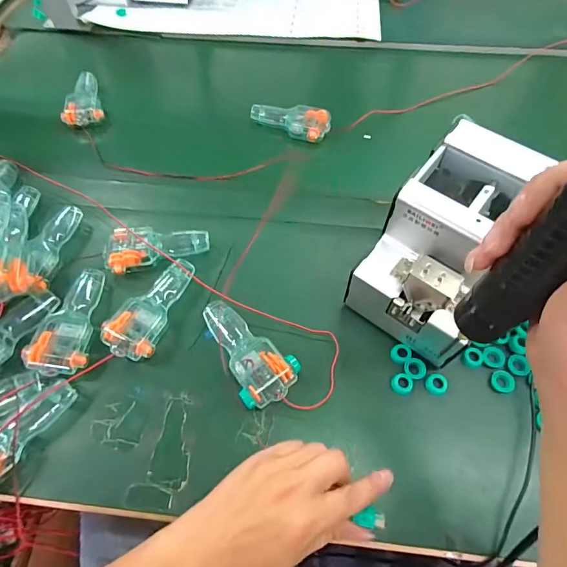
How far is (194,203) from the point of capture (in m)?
0.571

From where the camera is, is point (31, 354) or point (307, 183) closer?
point (31, 354)

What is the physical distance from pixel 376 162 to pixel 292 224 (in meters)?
0.192

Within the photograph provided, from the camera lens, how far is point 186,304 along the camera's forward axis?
45.4 centimetres

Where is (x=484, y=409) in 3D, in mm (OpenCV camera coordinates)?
(198, 124, 384)

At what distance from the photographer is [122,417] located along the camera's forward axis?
393 mm

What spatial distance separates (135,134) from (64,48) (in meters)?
0.215

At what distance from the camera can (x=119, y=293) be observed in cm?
46.9

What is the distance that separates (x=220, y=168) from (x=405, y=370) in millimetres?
592

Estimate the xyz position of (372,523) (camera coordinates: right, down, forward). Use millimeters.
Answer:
(66, 179, 290)

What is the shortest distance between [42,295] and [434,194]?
1.417ft

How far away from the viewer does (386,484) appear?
307 millimetres

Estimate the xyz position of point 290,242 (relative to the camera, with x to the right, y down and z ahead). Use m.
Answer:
(0.009, -0.052, 0.491)

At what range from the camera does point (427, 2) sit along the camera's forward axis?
83.1 cm

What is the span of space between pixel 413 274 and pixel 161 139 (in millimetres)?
694

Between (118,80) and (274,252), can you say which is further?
(118,80)

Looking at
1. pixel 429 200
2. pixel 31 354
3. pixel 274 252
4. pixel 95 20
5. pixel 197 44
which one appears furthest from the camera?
pixel 197 44

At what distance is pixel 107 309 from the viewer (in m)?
0.454

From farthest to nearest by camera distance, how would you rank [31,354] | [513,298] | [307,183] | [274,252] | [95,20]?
[95,20] > [307,183] > [274,252] > [31,354] > [513,298]

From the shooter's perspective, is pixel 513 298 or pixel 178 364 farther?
pixel 178 364

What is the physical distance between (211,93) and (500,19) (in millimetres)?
671

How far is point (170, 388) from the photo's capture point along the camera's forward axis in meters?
0.410

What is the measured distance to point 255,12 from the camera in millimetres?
810
